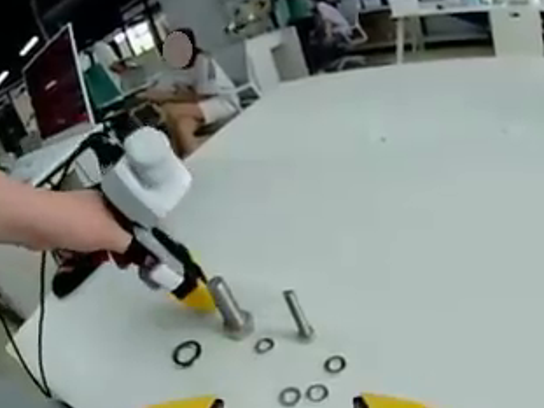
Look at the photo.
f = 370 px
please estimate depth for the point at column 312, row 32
I'd estimate 12.7 ft.
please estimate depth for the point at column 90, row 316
I'd estimate 1.6 ft.
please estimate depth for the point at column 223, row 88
I'd estimate 8.2 ft.
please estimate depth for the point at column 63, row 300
I'd estimate 1.8 ft.
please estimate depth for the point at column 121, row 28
I'd estimate 16.0 ft.
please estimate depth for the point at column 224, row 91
I'd estimate 8.3 ft.
